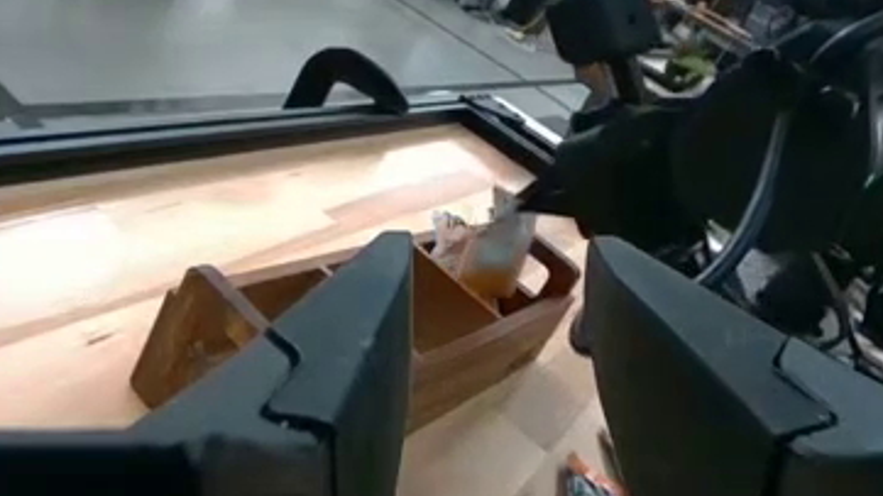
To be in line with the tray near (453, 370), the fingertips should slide 0.6 cm left.
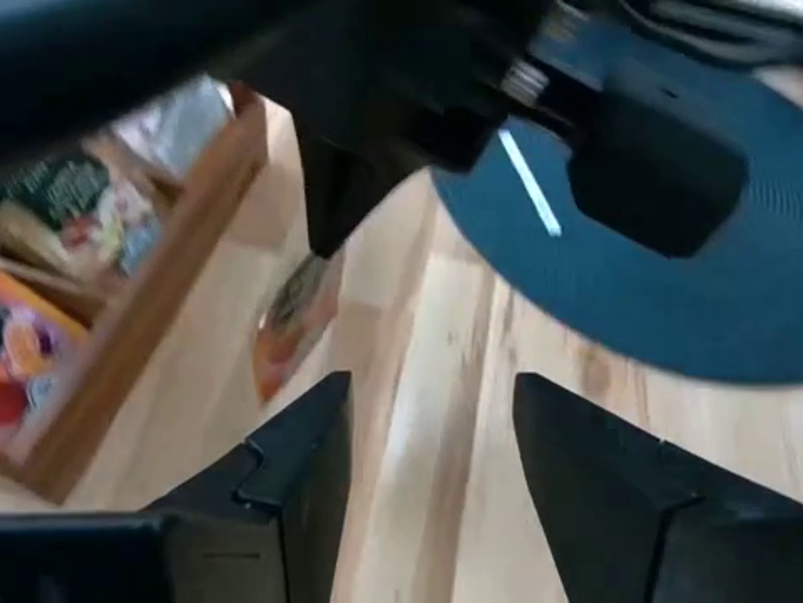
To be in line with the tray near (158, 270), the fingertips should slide 12.2 cm left.
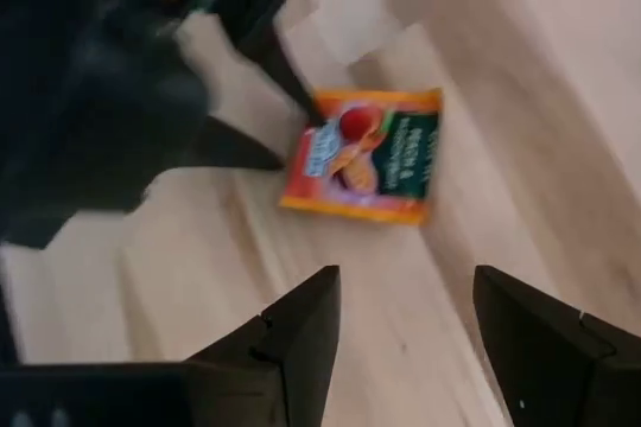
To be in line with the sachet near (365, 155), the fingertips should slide 1.6 cm left.
